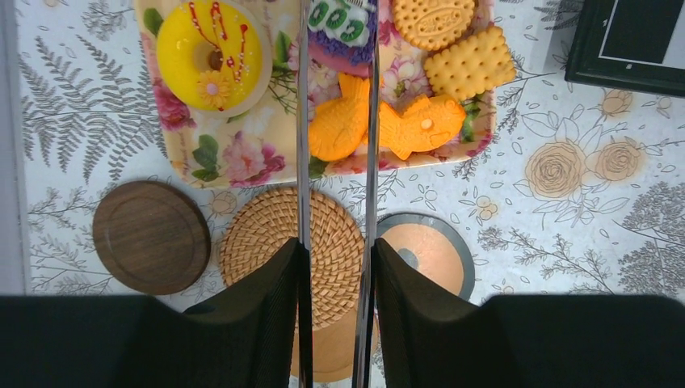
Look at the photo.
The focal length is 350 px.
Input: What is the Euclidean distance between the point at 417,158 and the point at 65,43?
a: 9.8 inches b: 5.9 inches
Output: a
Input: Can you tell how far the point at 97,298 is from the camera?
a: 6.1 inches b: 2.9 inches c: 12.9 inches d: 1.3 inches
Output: d
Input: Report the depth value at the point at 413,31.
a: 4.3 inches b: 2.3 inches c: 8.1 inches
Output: c
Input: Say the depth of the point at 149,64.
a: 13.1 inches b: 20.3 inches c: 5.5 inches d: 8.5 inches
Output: d
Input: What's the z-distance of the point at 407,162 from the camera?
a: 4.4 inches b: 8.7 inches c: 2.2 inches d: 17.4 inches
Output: b
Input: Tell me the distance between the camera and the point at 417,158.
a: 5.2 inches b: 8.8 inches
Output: b
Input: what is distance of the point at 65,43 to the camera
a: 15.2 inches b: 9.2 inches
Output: b
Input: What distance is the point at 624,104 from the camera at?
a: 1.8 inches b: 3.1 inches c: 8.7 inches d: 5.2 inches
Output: c
